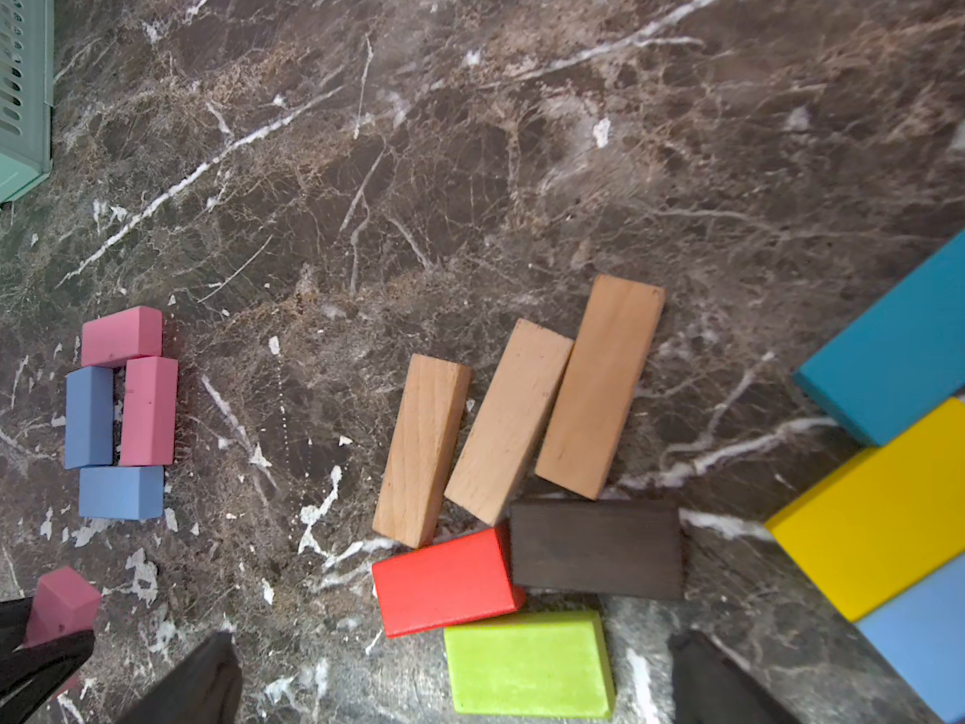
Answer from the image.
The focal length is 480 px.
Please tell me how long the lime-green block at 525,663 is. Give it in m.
0.061 m

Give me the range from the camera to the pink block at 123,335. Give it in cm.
29.8 cm

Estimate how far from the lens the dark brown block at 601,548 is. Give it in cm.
17.0 cm

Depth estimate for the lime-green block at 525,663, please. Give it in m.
0.178 m

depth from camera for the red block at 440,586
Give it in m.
0.194 m

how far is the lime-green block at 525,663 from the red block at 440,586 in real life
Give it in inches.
1.6 in

